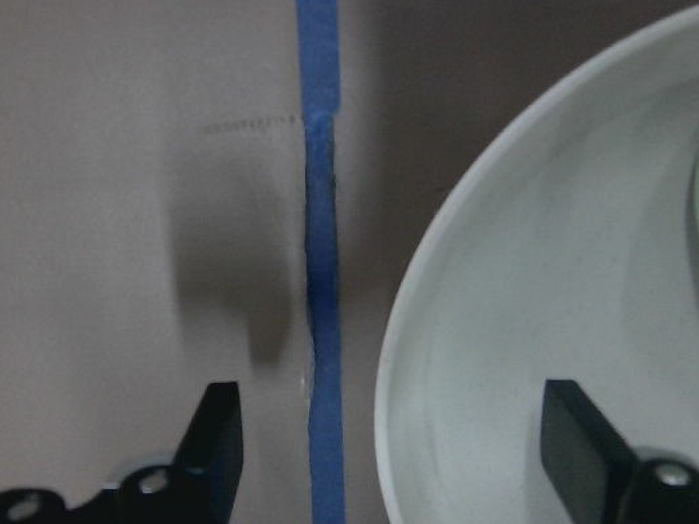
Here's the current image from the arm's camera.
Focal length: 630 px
Query: Depth comparison between the spot at (553, 487) and the spot at (311, 172): which is farther?
Options: the spot at (553, 487) | the spot at (311, 172)
Result: the spot at (311, 172)
